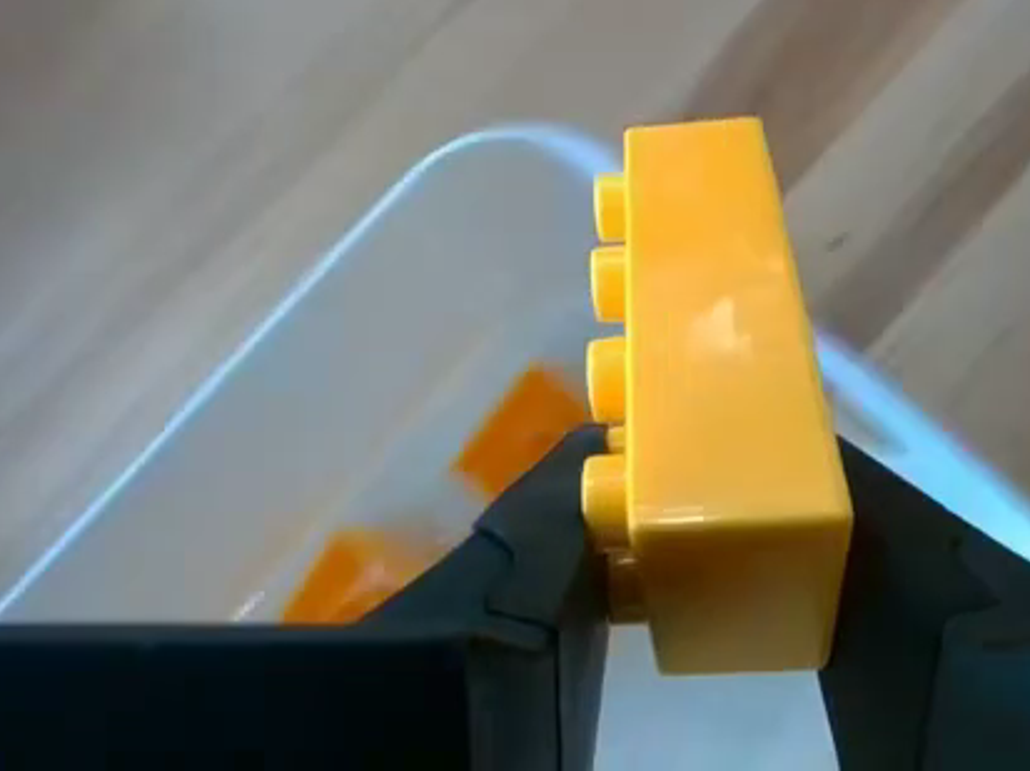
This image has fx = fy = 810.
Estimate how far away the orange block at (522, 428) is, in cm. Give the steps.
Real size ≈ 3.1 cm
Edges: (471, 480), (564, 386)
Apparent size = √((564 − 471)² + (480 − 386)²) = 132 px
Distance from the camera = focal length × real size ÷ apparent size = 810 × 3.1 ÷ 132 = 19.0 cm
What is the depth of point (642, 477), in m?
0.076
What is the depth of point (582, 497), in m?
0.082
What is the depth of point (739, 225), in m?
0.096
